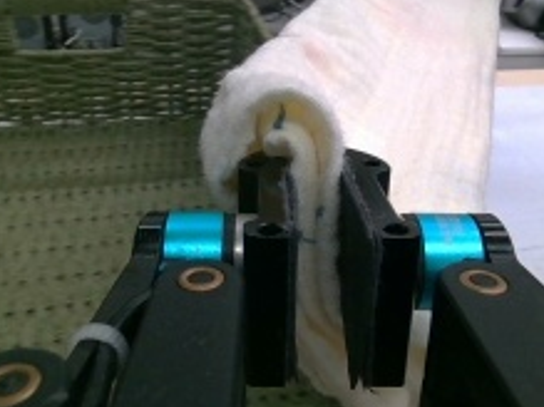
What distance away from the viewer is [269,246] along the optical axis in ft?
0.255

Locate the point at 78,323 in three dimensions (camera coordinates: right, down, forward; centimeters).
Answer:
(-10.7, 6.6, 29.9)

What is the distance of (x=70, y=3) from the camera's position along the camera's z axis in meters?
0.376

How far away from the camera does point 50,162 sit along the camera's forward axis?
0.402m

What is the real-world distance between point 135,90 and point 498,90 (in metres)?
0.398

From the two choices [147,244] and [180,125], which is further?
[180,125]

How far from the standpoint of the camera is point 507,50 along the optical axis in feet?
7.405

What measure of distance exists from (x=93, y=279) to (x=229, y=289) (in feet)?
0.910

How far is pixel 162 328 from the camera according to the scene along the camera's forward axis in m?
0.061

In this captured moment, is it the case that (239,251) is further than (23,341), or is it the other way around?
(23,341)

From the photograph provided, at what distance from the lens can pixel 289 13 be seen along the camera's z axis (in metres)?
2.387

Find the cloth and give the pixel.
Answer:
(388, 83)

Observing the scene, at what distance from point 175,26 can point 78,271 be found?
0.201 meters

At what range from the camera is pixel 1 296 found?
0.309m

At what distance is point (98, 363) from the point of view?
2.43 inches

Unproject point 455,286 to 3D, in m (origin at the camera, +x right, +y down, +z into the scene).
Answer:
(0.023, 0.011, 0.070)

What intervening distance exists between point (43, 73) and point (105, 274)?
0.181 metres

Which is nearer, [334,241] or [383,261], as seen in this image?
[383,261]
